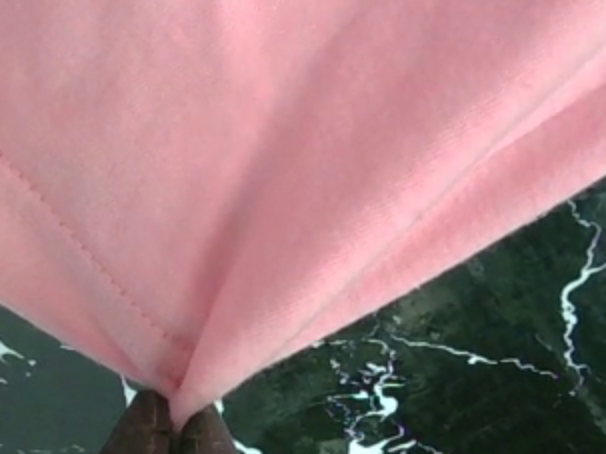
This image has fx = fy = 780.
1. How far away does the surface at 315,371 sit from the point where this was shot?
Roughly 16.0 cm
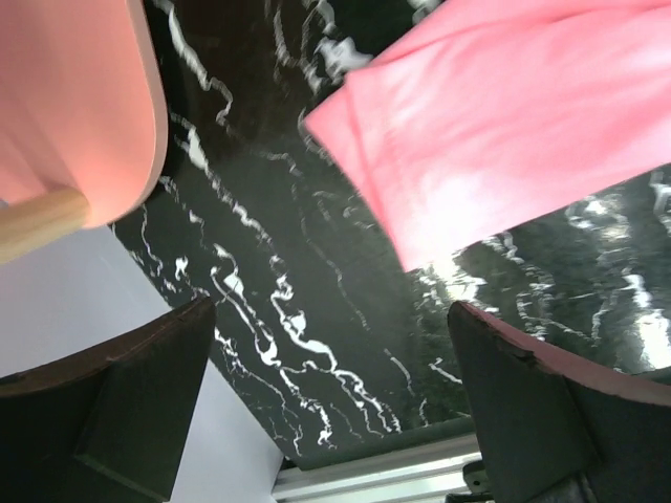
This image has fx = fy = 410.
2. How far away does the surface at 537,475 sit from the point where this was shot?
Roughly 8.5 cm
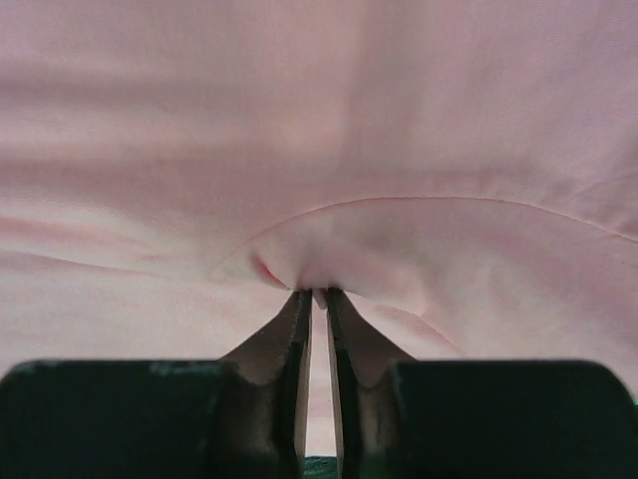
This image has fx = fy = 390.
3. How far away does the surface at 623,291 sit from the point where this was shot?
Roughly 16.0 cm
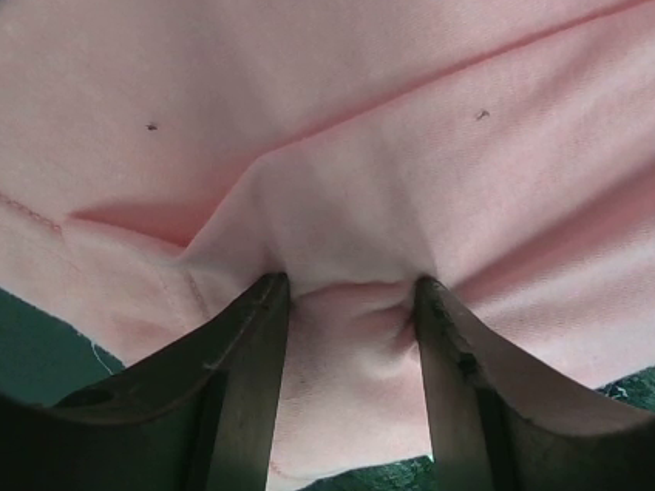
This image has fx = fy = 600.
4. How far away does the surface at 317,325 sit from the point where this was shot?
Roughly 15.2 cm
